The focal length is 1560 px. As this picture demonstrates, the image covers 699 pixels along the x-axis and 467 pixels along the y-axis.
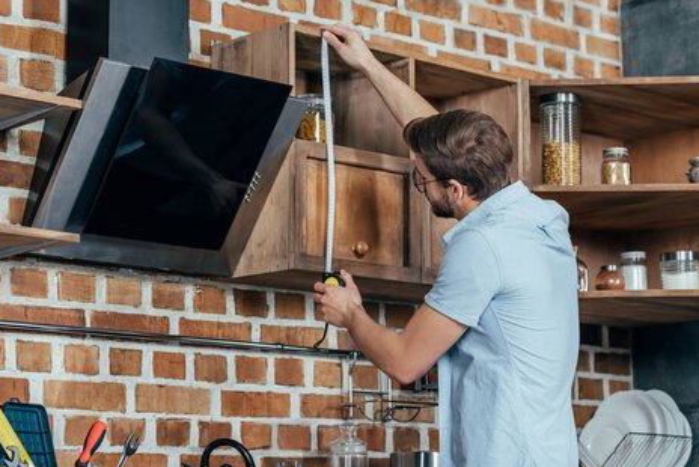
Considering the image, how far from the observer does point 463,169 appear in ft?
10.5

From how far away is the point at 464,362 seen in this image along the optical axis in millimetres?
3094

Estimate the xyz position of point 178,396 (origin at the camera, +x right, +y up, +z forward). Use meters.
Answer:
(-0.41, -0.39, 3.73)

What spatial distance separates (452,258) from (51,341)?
1.02 meters

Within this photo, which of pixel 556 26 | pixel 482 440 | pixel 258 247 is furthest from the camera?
pixel 556 26

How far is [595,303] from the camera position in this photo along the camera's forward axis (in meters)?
4.29

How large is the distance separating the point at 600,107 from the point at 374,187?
0.94 m

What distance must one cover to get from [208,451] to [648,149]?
186cm

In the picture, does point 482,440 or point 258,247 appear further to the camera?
point 258,247

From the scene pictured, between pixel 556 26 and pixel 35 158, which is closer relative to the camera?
pixel 35 158

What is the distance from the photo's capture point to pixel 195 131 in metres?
3.47

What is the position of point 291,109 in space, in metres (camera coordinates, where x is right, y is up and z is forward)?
(-0.13, 0.29, 3.62)

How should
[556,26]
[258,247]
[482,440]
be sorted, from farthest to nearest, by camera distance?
[556,26]
[258,247]
[482,440]

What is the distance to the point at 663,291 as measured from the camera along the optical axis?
421cm

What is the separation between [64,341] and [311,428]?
76 cm

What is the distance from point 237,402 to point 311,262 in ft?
1.54

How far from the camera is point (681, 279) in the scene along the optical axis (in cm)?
433

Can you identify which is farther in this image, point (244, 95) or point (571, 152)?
point (571, 152)

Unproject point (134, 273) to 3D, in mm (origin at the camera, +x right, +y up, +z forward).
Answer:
(-511, -95, 3693)

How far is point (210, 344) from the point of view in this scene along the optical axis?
12.5 ft

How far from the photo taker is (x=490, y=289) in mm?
3011

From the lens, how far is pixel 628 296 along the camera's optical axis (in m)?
4.21

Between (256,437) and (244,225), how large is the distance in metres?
0.55
